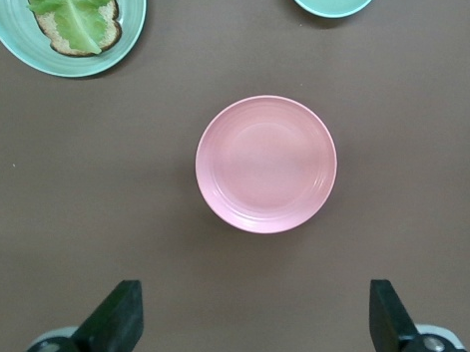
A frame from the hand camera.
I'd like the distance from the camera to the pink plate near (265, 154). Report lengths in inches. 22.2 in, roughly.
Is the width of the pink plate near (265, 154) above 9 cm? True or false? true
